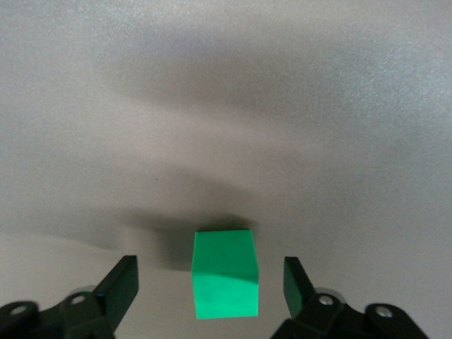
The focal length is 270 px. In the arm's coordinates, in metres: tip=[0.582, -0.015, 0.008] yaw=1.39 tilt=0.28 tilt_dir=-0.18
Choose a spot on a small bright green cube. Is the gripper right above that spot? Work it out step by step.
Small bright green cube: at (224, 271)
Where the gripper would land: (210, 275)
Gap right in the image ≈ 0.009 m
Gap up in the image ≈ 0.018 m
Image right, in the arm's axes = (cos(yaw), sin(yaw)) = (cos(1.39), sin(1.39)) = (0.180, 0.984)
Image up, in the arm's axes = (-sin(yaw), cos(yaw)) = (-0.984, 0.180)
Move = gap right × image right + gap up × image up = 0.009 × (0.180, 0.984) + 0.018 × (-0.984, 0.180) = (-0.016, 0.012) m
New position = tip + move = (0.582, -0.015) + (-0.016, 0.012) = (0.566, -0.003) m
Length of the move = √((-0.016)² + 0.012²) = 0.02000 m
Lined up (within 0.02 m)? 0.02000 ≥ 0.02, so no
